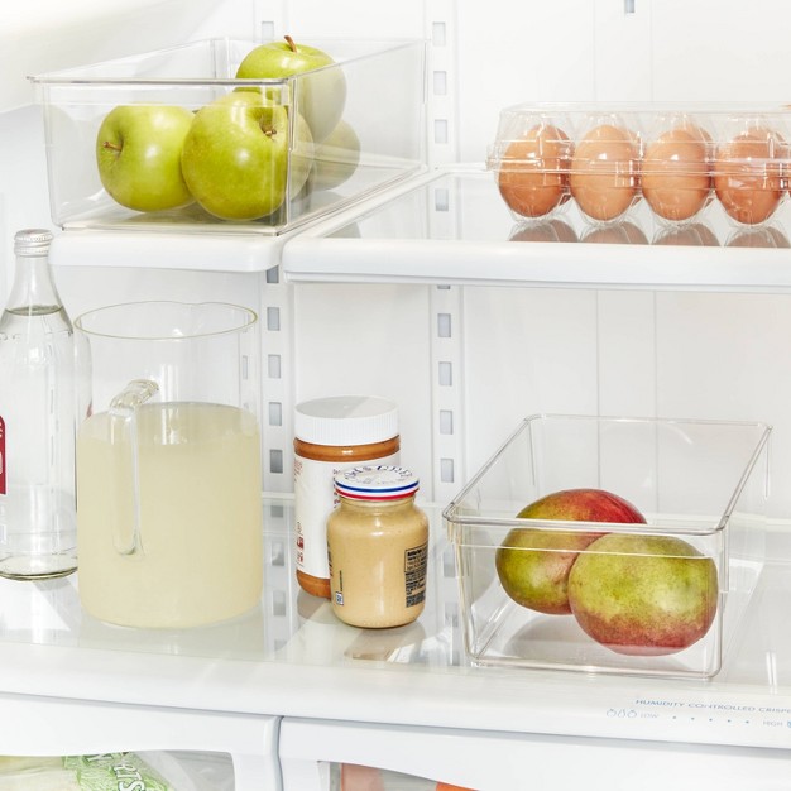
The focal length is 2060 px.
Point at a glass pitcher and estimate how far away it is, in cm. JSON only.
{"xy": [168, 464], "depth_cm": 129.3}
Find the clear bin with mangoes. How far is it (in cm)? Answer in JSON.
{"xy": [613, 543], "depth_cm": 125.0}
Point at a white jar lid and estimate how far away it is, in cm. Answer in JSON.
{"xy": [346, 421], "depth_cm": 136.2}
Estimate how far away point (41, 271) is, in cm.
143.6
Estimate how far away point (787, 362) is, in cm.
149.5
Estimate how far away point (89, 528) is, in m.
1.327
